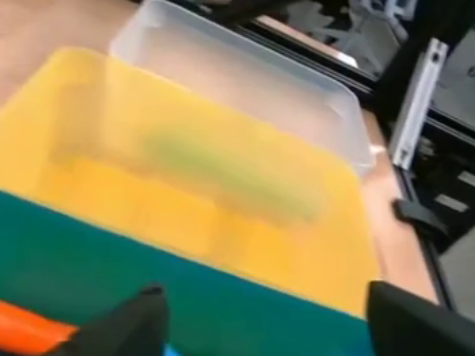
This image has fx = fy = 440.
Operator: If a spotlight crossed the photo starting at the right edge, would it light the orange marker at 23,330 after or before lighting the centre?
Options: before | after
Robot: after
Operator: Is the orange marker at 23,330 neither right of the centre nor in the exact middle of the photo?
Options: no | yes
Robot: yes
